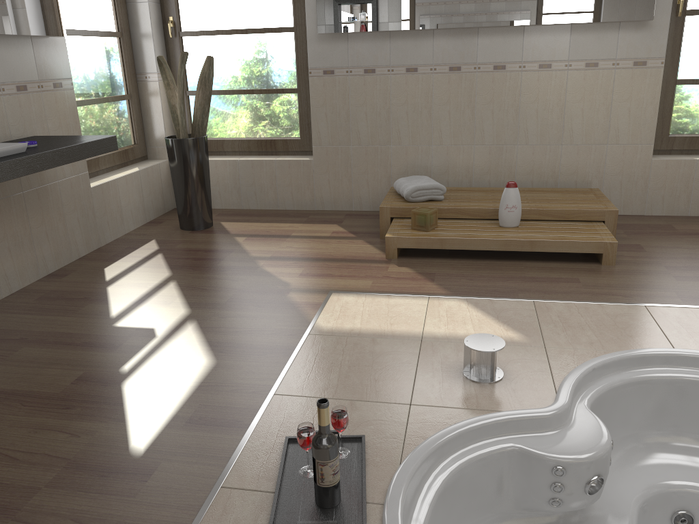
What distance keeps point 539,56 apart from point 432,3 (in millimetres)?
813

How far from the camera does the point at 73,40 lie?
156 inches

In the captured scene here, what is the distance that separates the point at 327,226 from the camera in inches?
169

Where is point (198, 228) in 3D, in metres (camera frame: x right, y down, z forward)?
(-1.08, -0.24, 4.31)

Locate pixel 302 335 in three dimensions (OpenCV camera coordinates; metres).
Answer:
(-0.20, 0.32, 2.63)

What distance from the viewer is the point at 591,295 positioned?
9.69ft

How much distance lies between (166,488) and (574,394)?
140cm

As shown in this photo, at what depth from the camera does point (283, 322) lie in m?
2.77

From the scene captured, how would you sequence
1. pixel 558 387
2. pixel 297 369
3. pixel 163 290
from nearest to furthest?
pixel 558 387
pixel 297 369
pixel 163 290

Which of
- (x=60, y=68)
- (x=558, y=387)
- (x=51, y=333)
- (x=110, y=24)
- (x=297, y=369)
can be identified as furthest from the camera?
(x=110, y=24)

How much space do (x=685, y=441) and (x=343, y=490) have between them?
4.95 ft

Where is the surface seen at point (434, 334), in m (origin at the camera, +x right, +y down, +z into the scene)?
(0.37, 0.31, 2.60)

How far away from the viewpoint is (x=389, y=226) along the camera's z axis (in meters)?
3.94

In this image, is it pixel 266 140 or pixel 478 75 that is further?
pixel 266 140

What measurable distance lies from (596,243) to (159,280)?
2418mm

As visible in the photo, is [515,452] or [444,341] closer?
[515,452]

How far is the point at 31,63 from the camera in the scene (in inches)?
131

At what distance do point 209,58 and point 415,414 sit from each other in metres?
3.04

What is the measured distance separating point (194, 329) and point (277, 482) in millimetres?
1190

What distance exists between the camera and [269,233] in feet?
13.8

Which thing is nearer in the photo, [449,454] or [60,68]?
[449,454]

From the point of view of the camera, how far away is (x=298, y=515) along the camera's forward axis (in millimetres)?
1586

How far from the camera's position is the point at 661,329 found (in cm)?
258
